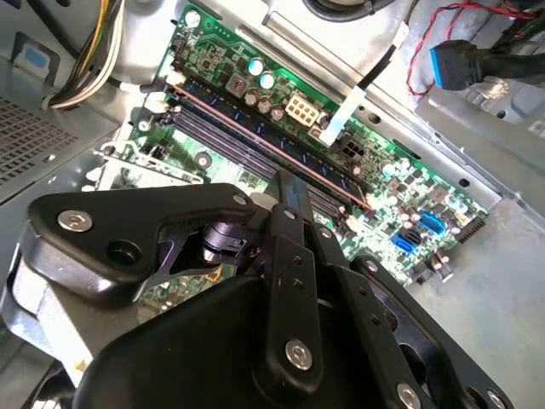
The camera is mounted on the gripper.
Query: Which is nearer to us in this shot, the spot at pixel (277, 136) or the spot at pixel (455, 137)?
Result: spot at pixel (455, 137)
Query: depth from camera for the ram at (256, 139)
(Unit: inches) Roughly is fine. Leave out the unit.
Result: 8
Query: Where along the depth axis is the spot at pixel (464, 392), counting from the camera? (Unit: inches) Roughly is fine. Leave out the unit.
Result: 3
Query: Guess how far the spot at pixel (50, 210) is from the lens. (Unit: inches) Roughly is fine. Leave out the unit.
Result: 3
Query: What's the distance to the spot at pixel (378, 98) from the camera position? (Unit: inches) Roughly is fine. Leave out the unit.
Result: 9
Query: Is the spot at pixel (238, 168) located more distant from the camera compared to the spot at pixel (249, 78)? Return a boolean.
Result: True
